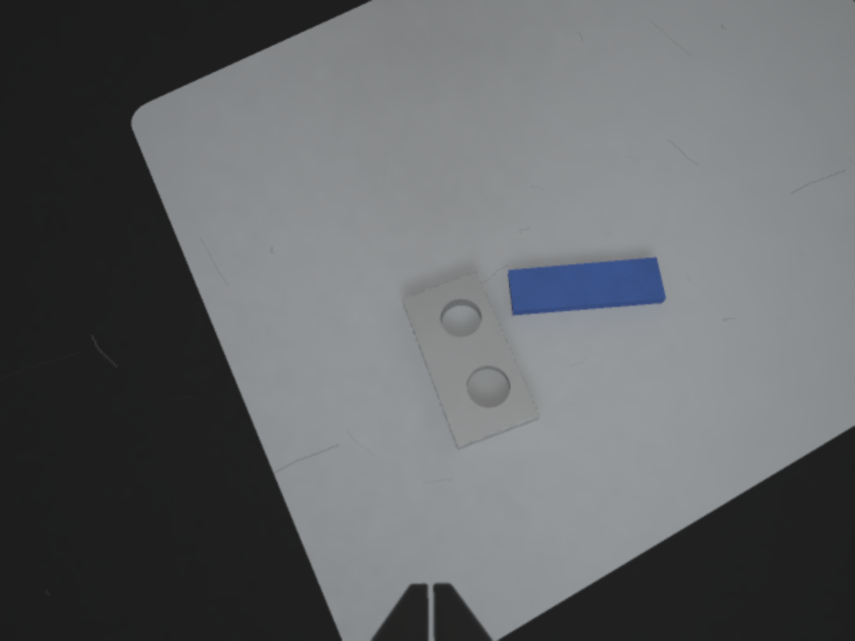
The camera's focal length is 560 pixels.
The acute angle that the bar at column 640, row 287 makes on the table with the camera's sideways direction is 3 deg.
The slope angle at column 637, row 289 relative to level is 0 deg.
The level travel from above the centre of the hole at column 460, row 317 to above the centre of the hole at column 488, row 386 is 0.035m.
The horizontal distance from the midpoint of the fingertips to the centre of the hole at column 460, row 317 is 0.104m.
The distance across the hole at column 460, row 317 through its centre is 0.019m.
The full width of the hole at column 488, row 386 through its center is 0.019m.
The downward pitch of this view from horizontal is 68 deg.
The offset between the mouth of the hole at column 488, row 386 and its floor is 0.006m.
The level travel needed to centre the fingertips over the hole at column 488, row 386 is 0.073m.
